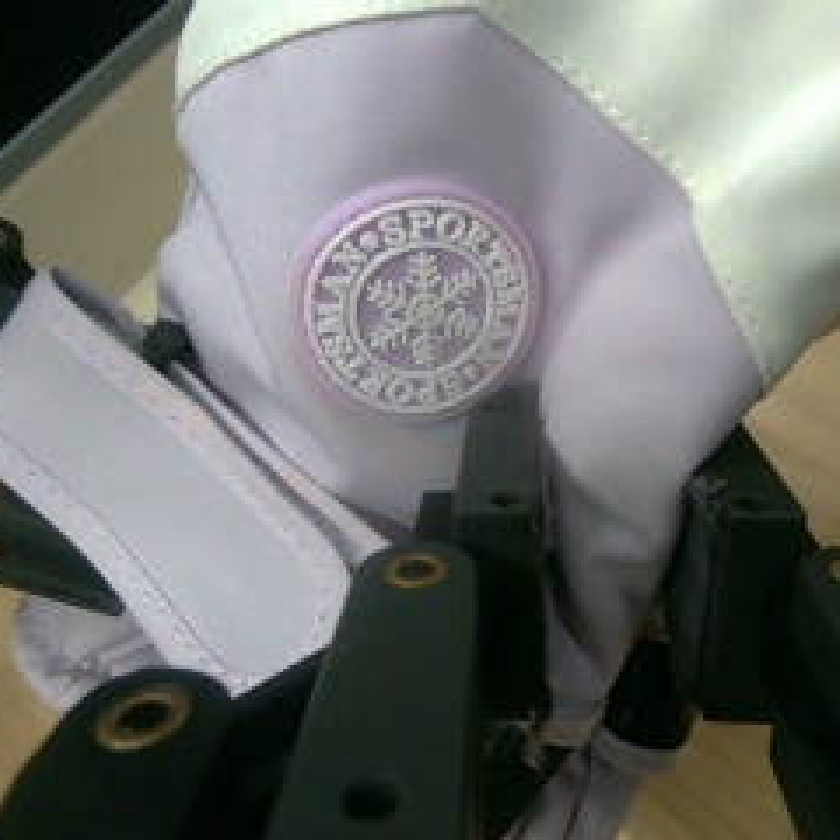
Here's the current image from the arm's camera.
Query: Does the width of the round embroidered snowflake badge exceed 0.5 in?
Result: Yes
Query: From this vantage point, how far off is the round embroidered snowflake badge? Give it in inches.
Result: ~3.3 in
